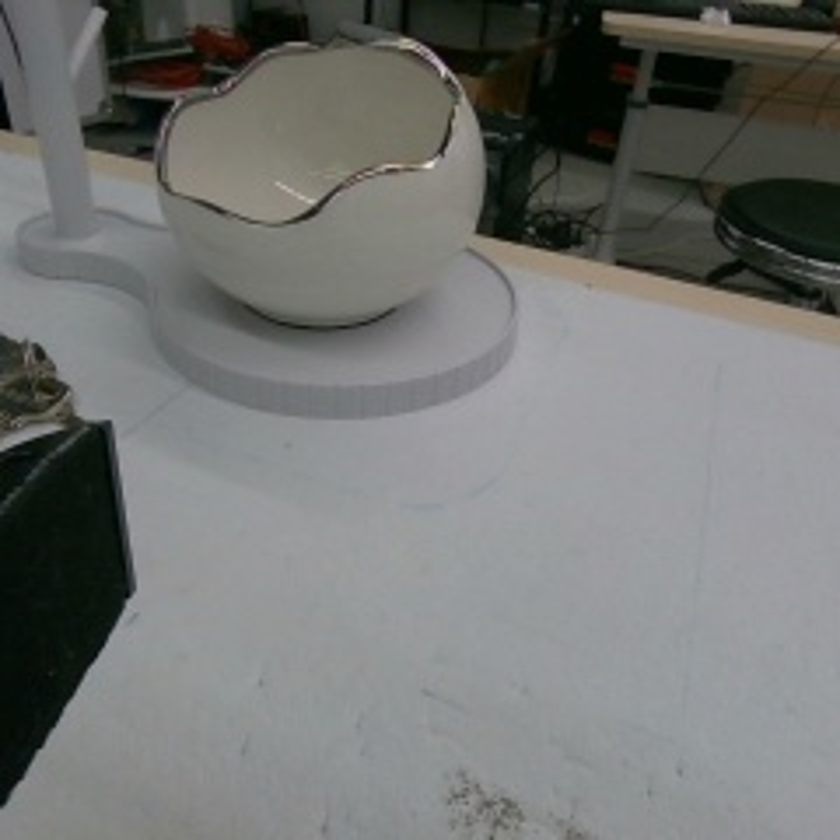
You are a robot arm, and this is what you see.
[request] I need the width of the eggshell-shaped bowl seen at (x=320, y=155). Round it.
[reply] 12 cm
